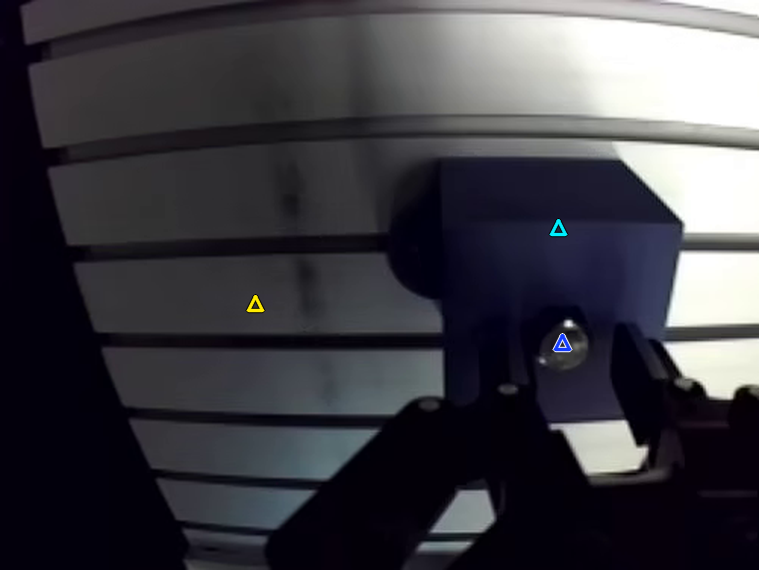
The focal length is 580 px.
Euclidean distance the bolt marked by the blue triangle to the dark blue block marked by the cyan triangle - 4cm
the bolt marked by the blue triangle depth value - 18cm
